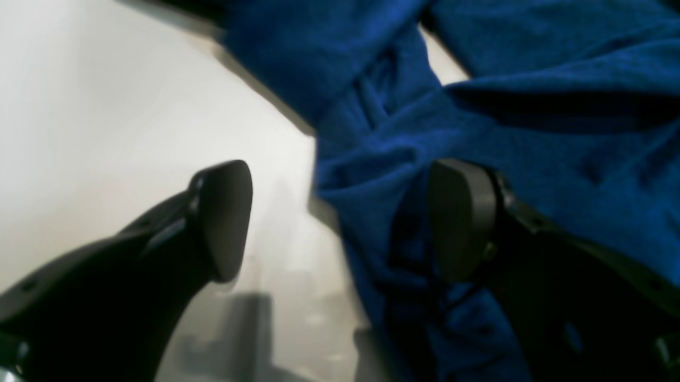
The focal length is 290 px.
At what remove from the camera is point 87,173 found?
0.117 meters

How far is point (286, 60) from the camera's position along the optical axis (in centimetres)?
13.6

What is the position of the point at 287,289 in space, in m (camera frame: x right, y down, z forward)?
(-0.026, 0.043, 0.129)

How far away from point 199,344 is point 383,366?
8.1 centimetres

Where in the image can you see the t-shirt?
[531, 106]

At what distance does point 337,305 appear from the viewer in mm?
132

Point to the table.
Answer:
(107, 106)

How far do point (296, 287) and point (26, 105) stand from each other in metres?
0.136

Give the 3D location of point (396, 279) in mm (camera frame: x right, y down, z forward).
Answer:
(22, 37, 123)

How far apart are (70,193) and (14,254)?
30 millimetres

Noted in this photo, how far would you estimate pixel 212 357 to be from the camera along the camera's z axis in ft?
0.393

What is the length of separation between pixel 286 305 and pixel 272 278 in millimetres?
14

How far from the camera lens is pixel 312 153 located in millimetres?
139

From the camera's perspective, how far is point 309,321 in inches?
5.08

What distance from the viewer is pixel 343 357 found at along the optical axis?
130mm

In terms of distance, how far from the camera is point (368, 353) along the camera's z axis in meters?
0.132
